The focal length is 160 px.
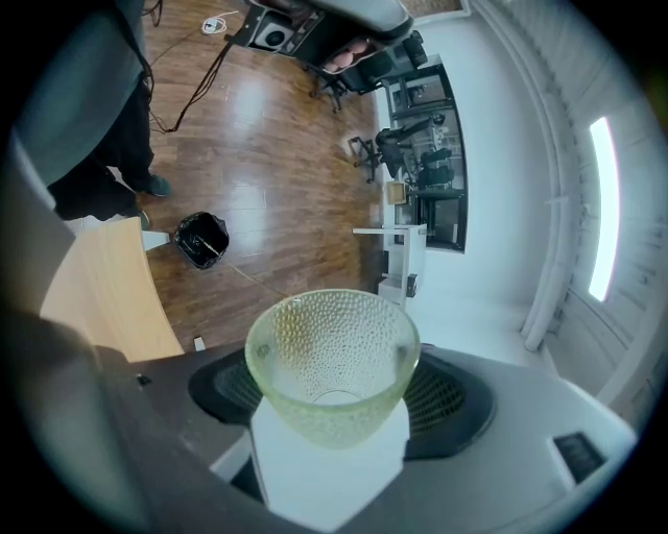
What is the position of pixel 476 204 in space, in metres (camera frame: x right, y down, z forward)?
(2.024, -0.801, 1.706)

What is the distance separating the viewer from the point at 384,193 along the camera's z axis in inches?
101.84

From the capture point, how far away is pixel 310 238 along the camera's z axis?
147.6 cm

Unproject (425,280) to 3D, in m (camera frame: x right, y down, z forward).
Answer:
(1.518, 0.300, 2.375)

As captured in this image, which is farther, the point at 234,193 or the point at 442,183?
the point at 442,183

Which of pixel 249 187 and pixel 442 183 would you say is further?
pixel 442 183

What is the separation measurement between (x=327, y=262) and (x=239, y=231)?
3.038 feet

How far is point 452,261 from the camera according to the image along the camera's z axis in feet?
6.784

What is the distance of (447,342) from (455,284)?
1048 mm

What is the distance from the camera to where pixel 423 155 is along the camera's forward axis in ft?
7.194

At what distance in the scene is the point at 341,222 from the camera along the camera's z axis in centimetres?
179.7

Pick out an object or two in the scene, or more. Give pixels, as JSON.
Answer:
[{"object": "cup", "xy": [332, 344]}]

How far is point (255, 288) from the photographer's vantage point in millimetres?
1116

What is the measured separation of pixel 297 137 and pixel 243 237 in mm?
1039

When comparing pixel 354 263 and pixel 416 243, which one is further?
pixel 354 263

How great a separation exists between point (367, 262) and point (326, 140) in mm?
1700

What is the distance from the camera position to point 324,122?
55.61 inches

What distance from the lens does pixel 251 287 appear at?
1092mm
